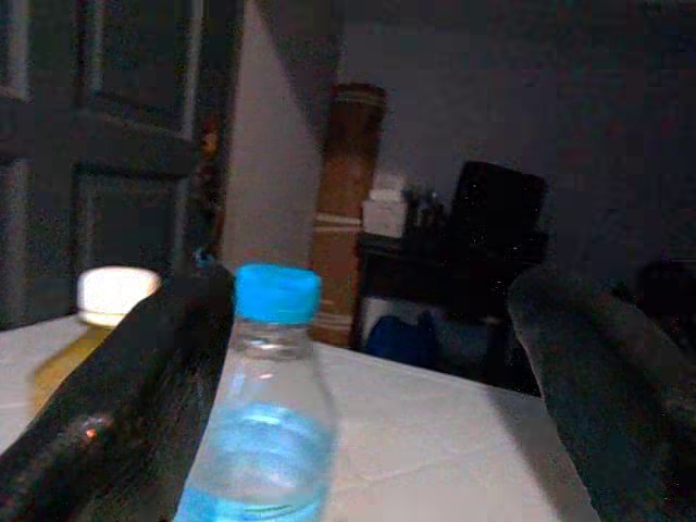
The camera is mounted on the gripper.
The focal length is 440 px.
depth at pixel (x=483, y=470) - 43 centimetres
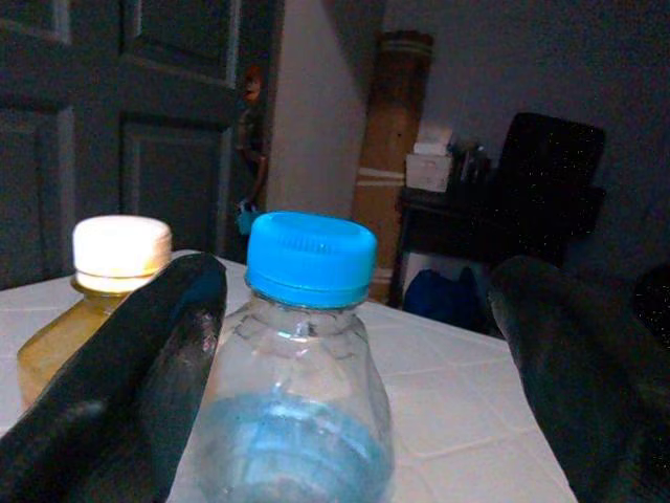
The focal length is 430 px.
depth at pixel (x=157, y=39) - 70 centimetres
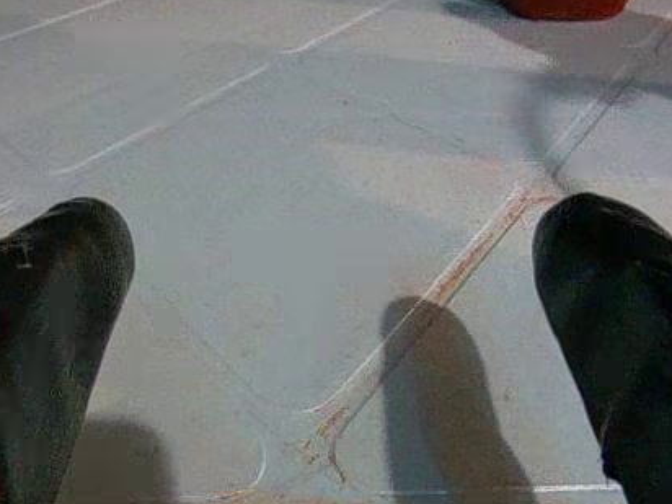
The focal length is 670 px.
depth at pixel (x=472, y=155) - 21 centimetres
